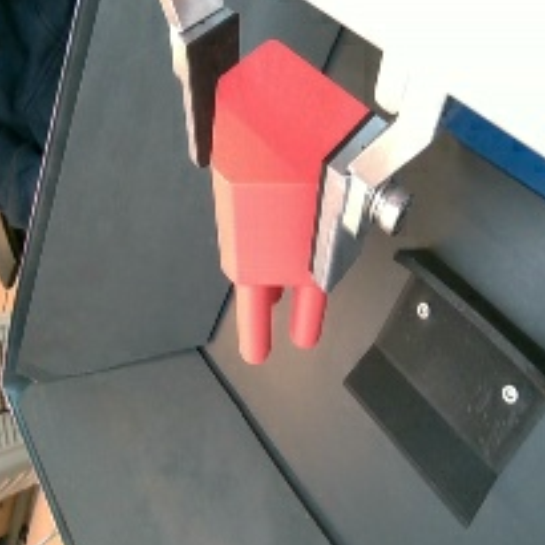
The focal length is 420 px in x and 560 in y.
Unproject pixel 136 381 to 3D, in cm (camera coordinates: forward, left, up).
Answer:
(49.0, 16.4, -9.9)

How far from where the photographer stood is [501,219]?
1.055 feet

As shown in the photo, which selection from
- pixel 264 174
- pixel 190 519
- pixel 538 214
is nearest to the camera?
pixel 264 174

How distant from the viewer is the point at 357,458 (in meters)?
0.394

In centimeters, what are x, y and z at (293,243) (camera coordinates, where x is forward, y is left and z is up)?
(13.4, -0.7, 0.7)

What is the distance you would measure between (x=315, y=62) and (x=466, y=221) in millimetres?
173

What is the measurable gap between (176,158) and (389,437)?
10.95 inches

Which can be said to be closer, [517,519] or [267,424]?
[517,519]

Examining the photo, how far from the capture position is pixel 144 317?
47.8 centimetres

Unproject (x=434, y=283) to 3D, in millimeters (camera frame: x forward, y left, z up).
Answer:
(292, -112, -6)

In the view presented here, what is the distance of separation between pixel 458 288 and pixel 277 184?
0.231m

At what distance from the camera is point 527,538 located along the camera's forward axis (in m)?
0.318

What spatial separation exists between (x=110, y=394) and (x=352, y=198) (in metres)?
0.453

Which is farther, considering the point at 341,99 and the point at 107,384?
the point at 107,384

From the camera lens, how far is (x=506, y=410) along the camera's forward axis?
0.317 meters

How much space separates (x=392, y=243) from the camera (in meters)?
0.369

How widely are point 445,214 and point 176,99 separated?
0.254 meters

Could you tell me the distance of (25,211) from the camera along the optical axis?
0.675 metres

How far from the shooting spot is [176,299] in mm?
470

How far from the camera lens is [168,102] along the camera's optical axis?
0.396 m

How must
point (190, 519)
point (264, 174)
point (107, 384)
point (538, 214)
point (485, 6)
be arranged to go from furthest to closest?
1. point (107, 384)
2. point (190, 519)
3. point (538, 214)
4. point (264, 174)
5. point (485, 6)

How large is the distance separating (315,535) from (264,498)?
0.056m

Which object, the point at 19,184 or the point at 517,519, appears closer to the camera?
the point at 517,519
